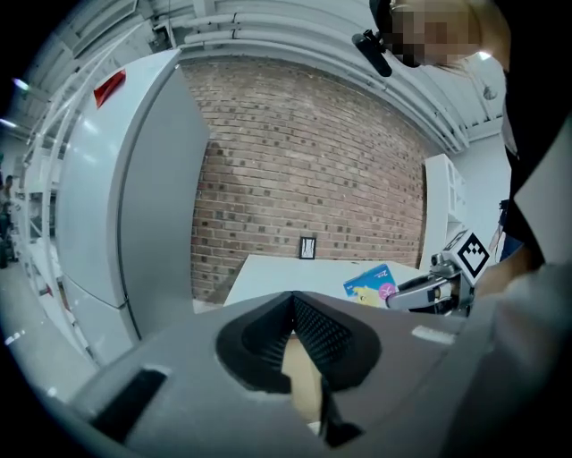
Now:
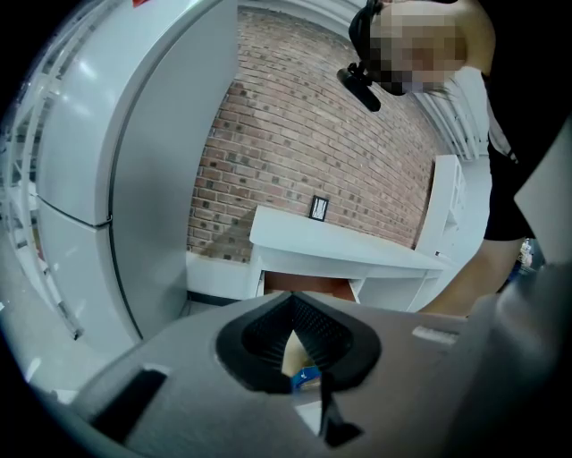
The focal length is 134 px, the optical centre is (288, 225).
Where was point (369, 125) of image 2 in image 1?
[346, 153]
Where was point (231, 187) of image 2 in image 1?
[224, 241]
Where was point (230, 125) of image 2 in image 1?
[213, 186]
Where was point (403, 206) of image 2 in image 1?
[398, 222]
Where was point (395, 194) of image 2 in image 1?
[387, 213]
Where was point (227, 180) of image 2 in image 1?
[219, 236]
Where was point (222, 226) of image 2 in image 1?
[221, 276]
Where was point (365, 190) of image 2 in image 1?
[353, 218]
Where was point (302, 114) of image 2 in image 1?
[277, 162]
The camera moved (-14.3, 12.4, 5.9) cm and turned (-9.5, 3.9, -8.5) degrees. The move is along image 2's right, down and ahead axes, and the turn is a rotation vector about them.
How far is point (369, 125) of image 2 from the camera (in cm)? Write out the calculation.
In image 1: (346, 153)
Lens distortion: too large to triangulate
Estimated depth ≈ 80.9 cm
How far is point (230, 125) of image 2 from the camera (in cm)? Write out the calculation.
In image 1: (213, 186)
Lens distortion: too large to triangulate
Estimated depth ≈ 62.7 cm
